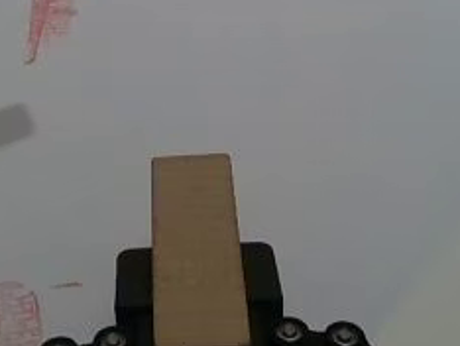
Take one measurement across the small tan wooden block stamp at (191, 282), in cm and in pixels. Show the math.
Physical size ≈ 1.8 cm
Endpoints: (155, 283), (243, 281)
Apparent size = √((243 − 155)² + (283 − 281)²) = 88 px
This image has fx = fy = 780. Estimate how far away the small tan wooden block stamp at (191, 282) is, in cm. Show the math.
Distance from the camera = focal length × physical size ÷ apparent size = 780 × 1.8 ÷ 88 = 16.0 cm
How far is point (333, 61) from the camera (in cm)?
23.4
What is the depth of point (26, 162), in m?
0.21
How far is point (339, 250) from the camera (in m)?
0.20
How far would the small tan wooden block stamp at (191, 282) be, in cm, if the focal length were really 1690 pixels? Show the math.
Distance from the camera = focal length × physical size ÷ apparent size = 1690 × 1.8 ÷ 88 = 34.6 cm
